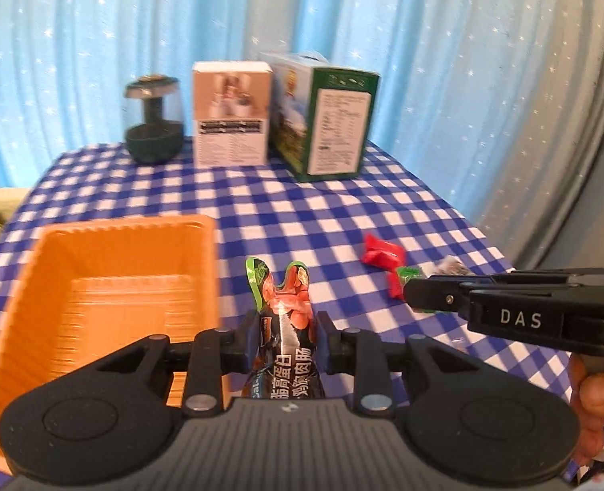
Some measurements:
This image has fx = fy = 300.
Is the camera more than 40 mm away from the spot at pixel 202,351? yep
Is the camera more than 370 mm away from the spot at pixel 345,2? yep
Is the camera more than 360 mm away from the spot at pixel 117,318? nope
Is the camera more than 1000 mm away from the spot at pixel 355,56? nope
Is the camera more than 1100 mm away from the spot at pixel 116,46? nope
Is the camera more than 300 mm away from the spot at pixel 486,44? yep
